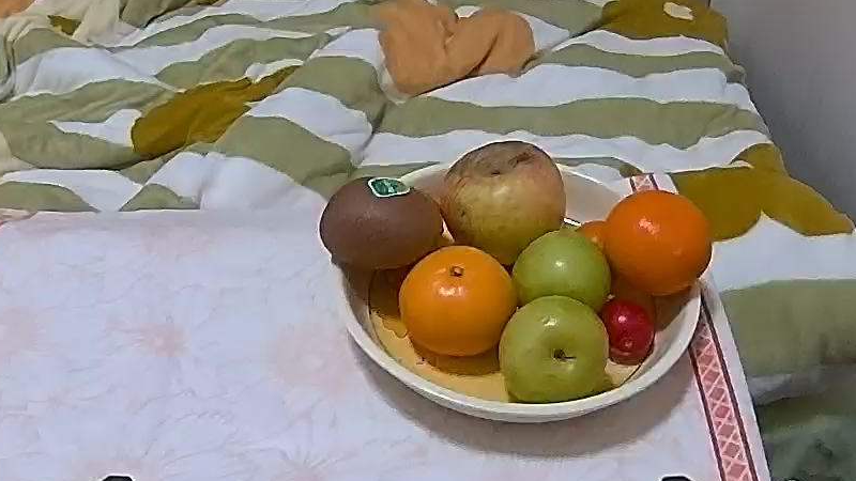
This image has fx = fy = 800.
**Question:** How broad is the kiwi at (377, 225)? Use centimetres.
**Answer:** 6.4 centimetres

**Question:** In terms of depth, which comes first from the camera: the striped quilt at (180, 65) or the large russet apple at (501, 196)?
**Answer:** The large russet apple

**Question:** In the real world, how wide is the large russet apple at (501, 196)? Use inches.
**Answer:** 2.8 inches

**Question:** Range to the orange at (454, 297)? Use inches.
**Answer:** 15.4 inches

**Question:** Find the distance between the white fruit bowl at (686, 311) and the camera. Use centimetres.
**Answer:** 40.1 centimetres

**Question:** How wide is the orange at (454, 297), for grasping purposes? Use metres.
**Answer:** 0.058 metres

